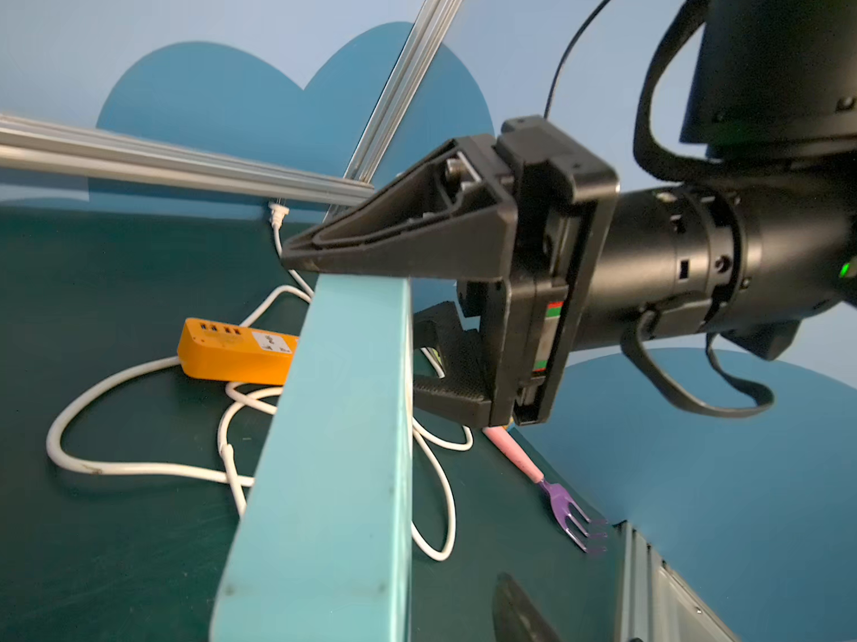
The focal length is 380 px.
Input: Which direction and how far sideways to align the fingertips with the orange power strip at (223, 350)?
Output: Left 12.9 centimeters.
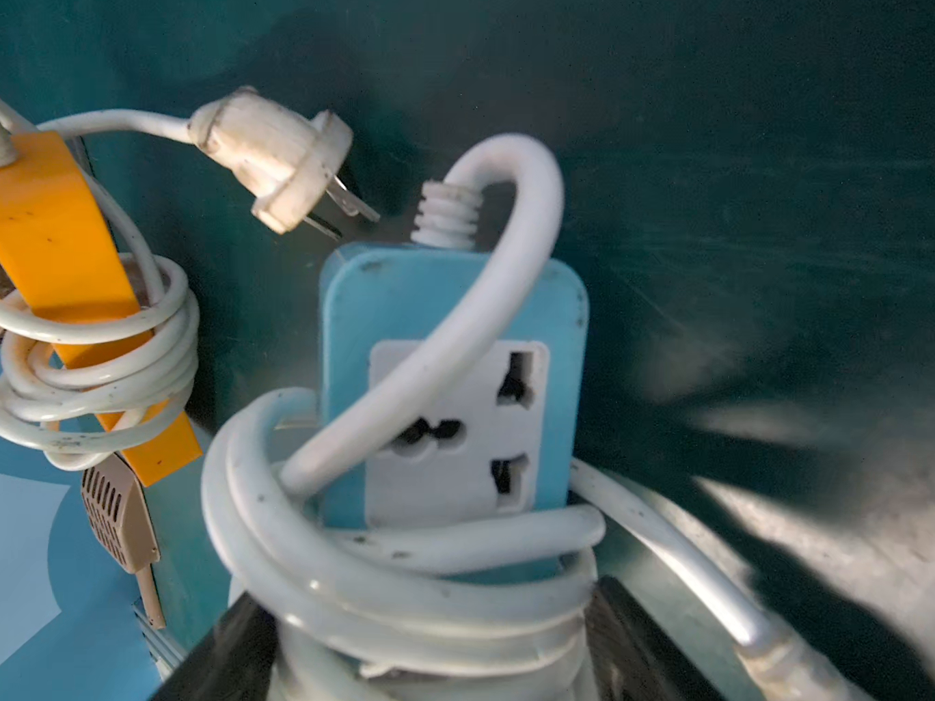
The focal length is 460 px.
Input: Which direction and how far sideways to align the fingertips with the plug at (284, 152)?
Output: Left 3.7 centimeters.
